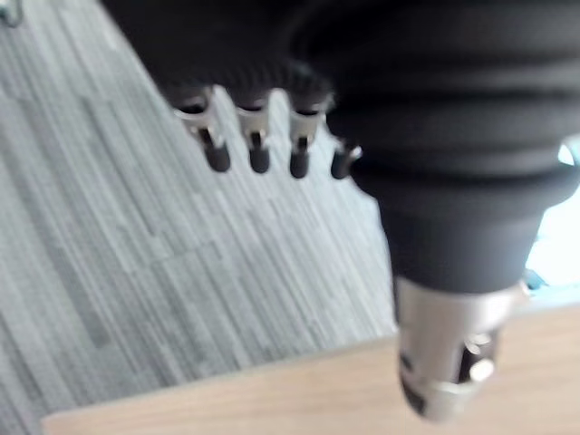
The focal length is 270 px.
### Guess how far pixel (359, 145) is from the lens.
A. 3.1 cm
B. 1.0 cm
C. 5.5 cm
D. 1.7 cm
C

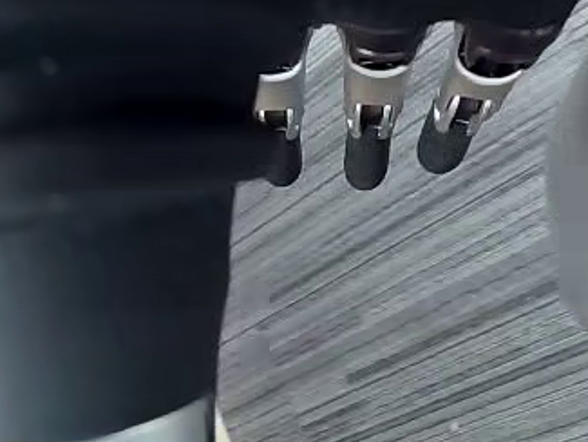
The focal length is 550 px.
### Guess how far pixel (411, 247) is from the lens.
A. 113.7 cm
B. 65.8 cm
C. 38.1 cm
B

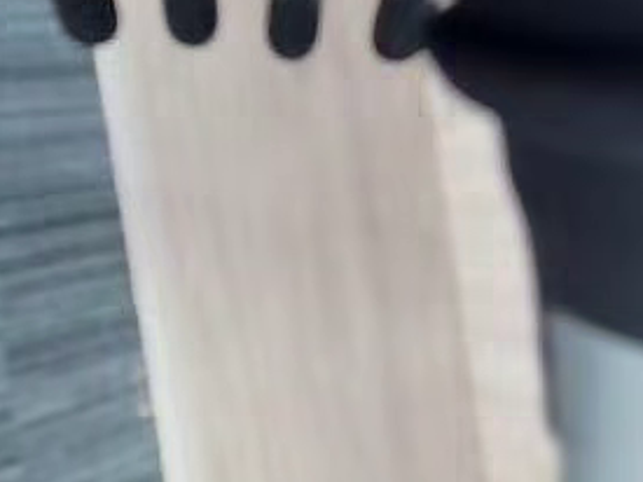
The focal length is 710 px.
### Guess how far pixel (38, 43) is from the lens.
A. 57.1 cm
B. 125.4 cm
A

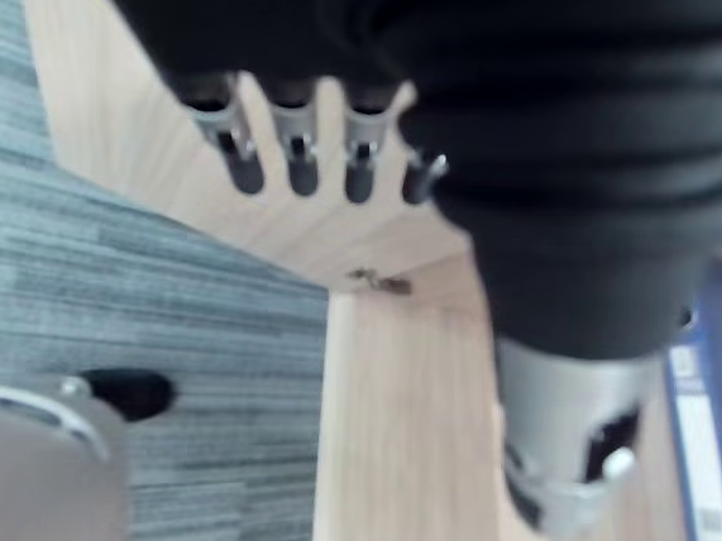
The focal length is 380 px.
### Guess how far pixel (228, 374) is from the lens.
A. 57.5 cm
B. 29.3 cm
A

